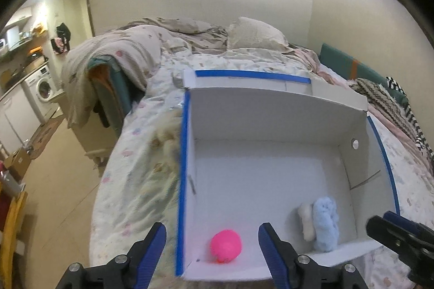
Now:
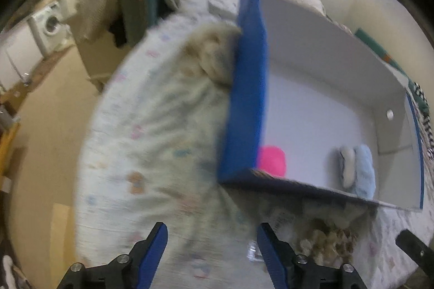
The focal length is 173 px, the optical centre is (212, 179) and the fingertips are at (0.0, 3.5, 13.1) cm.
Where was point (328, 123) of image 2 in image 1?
[284, 185]
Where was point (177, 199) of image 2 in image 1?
[161, 278]
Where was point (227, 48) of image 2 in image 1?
[181, 146]
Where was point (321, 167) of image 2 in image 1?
[282, 229]
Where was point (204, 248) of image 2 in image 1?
out of view
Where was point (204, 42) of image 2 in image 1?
[164, 141]
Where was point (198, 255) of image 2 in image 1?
out of view
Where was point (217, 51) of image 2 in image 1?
[173, 150]
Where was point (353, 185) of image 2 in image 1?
[314, 238]
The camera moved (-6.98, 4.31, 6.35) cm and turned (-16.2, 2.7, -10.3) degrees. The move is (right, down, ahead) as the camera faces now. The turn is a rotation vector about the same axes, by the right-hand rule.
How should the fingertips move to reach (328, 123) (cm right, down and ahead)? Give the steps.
Same point in image 1: (284, 185)
Lens distortion: too large to triangulate
Depth ≈ 22.3 cm
Right of the camera ≈ 18.8 cm
Down from the camera ≈ -9.1 cm
Offset = (right, down, depth) - fingertips = (18.8, -9.1, 22.3) - (0.0, 3.5, 13.1) = (18.8, -12.6, 9.2) cm
Would the fingertips close on that exact spot? no
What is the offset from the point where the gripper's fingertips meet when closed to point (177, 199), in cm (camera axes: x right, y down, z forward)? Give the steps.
Same point in image 1: (161, 278)
Lens distortion: too large to triangulate
Depth ≈ 17.9 cm
Right of the camera = (x - centre x) × depth / focal length = (177 - 212) × 17.9 / 173 = -3.6 cm
Down from the camera = (y - centre y) × depth / focal length = (199 - 179) × 17.9 / 173 = 2.1 cm
Offset = (right, down, depth) - fingertips = (-3.6, 2.1, 17.9) - (0.0, 3.5, 13.1) = (-3.6, -1.4, 4.8) cm
Would the fingertips close on that exact spot? no
